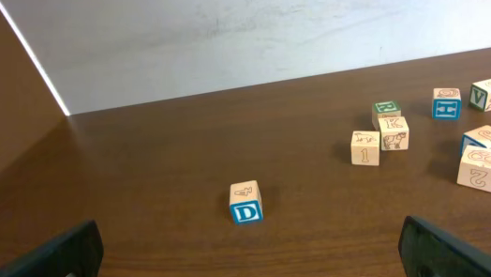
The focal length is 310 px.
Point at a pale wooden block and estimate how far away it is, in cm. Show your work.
Pixel: (365, 139)
Endpoints: (364, 131), (364, 164)
Size in pixels = 164 - 131 = 33 px
True size ≈ 3.8 cm
Distance from the camera = focal length × true size / size in pixels = 310 × 3.8 / 33 = 35.7 cm
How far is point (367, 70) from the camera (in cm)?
57.6
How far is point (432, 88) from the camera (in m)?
0.47
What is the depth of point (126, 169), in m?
0.46
